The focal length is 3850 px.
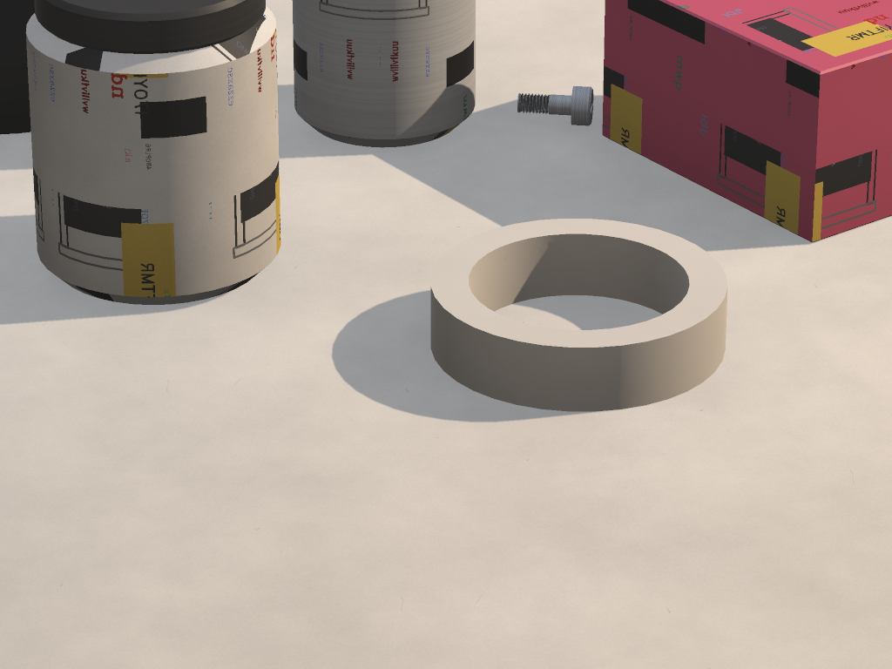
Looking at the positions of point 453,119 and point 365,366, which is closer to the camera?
point 365,366

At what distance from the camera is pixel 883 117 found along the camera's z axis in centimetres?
140.6

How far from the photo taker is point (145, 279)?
53.17 inches

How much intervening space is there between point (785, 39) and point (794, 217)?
0.213ft

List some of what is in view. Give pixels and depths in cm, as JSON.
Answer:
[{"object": "bolt", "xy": [561, 104], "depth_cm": 149.9}]

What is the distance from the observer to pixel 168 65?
4.322 ft

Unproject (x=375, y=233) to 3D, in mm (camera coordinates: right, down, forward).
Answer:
(-26, -37, 1416)

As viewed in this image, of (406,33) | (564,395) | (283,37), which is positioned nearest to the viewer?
(564,395)

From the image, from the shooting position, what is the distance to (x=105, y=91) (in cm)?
132.1

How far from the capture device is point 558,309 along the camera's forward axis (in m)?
1.36

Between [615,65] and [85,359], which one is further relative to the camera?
[615,65]

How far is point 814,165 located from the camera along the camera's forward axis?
1.39 m

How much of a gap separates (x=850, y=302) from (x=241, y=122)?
0.736ft

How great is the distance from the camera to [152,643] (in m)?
1.16

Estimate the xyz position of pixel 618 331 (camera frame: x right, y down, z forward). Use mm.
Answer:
(58, -1, 1289)

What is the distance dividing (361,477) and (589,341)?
9.4 cm

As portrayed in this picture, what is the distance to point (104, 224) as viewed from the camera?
1.34 m

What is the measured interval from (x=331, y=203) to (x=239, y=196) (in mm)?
93
